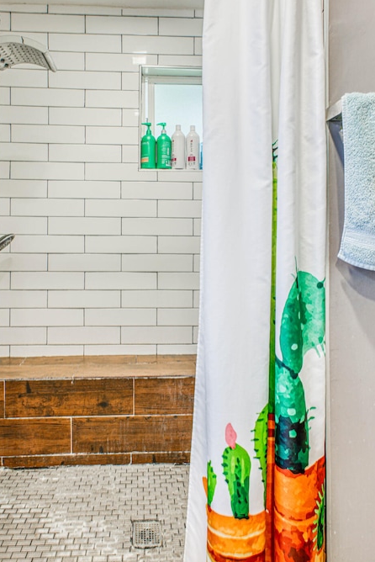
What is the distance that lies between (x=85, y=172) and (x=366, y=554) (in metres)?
2.12

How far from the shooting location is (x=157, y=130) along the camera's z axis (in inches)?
102

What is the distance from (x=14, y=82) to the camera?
2385 mm

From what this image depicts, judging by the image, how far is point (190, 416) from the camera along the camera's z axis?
7.35ft

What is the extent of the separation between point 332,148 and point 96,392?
63.6 inches

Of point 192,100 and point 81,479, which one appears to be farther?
point 192,100

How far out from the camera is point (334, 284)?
1.07 meters

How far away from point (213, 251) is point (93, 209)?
161cm

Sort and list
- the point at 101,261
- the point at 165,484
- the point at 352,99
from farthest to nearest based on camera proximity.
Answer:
the point at 101,261 > the point at 165,484 > the point at 352,99

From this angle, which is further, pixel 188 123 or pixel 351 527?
pixel 188 123

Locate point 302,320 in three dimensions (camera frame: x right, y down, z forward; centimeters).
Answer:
(27, 9, 108)

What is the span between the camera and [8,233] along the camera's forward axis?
2.48 metres

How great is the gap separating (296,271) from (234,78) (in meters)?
0.49

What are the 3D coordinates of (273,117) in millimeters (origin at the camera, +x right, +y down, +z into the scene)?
(209, -400, 1045)

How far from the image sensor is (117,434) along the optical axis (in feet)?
7.20

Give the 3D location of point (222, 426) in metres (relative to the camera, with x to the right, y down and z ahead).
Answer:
(0.08, 0.34, 1.08)

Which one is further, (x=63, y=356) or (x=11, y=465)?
(x=63, y=356)

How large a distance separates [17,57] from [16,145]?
66 cm

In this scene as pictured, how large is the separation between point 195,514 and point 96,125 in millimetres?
2041

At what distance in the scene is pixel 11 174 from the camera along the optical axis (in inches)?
96.4

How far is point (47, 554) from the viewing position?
5.26ft

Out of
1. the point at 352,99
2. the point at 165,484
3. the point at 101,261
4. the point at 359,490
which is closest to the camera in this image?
the point at 352,99

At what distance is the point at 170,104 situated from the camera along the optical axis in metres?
2.62
